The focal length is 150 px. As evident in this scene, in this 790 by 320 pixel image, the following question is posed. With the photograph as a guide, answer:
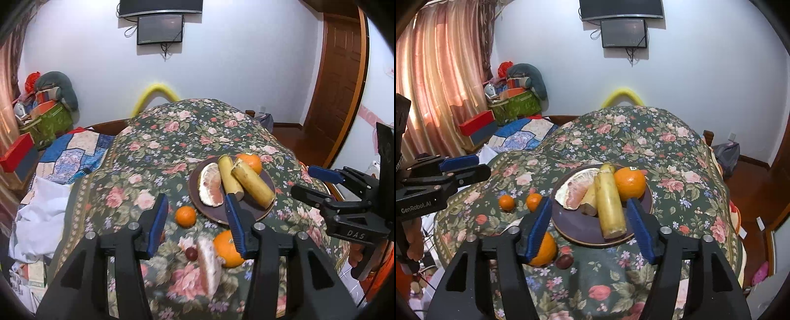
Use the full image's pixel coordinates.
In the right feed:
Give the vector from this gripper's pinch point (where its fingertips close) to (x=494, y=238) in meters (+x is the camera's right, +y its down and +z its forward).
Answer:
(-0.053, 0.005, -0.064)

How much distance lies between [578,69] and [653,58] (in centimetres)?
74.3

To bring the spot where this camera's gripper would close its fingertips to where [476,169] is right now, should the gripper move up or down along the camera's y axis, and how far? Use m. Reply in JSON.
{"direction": "up", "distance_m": 0.030}

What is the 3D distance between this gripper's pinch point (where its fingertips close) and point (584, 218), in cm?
14.7

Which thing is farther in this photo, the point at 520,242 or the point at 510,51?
the point at 510,51

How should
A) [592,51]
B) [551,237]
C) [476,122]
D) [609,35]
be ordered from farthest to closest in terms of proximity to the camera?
[592,51] > [609,35] > [476,122] > [551,237]

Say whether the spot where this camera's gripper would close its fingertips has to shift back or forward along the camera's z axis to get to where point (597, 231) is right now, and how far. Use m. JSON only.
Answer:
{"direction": "forward", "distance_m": 0.103}

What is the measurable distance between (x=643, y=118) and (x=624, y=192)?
0.434m

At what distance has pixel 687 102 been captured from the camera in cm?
112.5

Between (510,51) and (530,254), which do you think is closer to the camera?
(530,254)

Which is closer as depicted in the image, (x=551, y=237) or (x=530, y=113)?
(x=551, y=237)

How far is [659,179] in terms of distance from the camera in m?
0.327

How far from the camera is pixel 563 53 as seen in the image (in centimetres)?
125.5

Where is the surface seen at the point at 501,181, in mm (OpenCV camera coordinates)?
(-232, 47, 355)

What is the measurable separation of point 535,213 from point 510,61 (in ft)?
7.141

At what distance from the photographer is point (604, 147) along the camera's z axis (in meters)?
0.524

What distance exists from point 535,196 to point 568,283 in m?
0.171

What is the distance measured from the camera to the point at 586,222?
0.254 meters

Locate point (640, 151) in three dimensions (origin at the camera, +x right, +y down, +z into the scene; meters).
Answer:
(0.174, -0.041, 0.489)

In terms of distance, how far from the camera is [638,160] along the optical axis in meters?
0.432

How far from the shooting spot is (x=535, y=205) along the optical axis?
267 millimetres

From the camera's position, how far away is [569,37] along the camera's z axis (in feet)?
3.699

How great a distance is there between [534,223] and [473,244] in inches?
1.58

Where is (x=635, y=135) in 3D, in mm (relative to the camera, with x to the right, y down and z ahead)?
(173, -104, 538)

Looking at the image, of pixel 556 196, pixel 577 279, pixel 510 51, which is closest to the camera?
pixel 577 279

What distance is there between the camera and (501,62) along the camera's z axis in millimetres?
1504

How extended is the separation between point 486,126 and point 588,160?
0.955 metres
